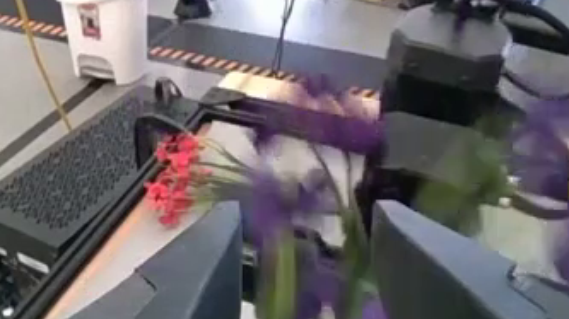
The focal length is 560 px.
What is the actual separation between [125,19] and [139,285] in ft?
8.716

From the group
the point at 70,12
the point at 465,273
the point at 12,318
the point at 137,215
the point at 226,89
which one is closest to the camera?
the point at 465,273

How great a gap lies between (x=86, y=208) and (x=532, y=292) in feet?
3.663

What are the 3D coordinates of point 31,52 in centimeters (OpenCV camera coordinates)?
(-140.3, -59.7, 297.2)

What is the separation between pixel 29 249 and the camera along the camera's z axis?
3.480ft

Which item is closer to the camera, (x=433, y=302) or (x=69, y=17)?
(x=433, y=302)

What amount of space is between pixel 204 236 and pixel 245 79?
899 mm

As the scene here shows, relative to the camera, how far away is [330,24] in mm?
3367

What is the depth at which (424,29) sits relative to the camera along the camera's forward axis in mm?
290

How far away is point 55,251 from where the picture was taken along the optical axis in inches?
40.19

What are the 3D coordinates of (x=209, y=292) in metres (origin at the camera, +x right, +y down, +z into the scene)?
(-0.010, 0.017, 0.072)

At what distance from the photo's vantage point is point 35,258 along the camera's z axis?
1.071 meters

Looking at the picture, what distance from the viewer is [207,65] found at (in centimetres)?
286.2

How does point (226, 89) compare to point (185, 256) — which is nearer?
point (185, 256)

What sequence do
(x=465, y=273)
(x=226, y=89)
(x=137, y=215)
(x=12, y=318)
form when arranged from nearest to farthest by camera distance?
(x=465, y=273) < (x=12, y=318) < (x=137, y=215) < (x=226, y=89)

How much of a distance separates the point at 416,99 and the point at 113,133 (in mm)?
1128

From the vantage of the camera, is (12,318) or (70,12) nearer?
(12,318)

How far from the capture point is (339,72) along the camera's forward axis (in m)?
2.857

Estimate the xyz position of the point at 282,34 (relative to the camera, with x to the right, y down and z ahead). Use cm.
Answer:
(-1.4, -72.2, 318.0)

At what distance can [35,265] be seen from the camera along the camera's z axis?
42.82 inches

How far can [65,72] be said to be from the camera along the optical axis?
2801mm

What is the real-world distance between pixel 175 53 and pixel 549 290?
9.857ft

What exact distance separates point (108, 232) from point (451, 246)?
60.2cm
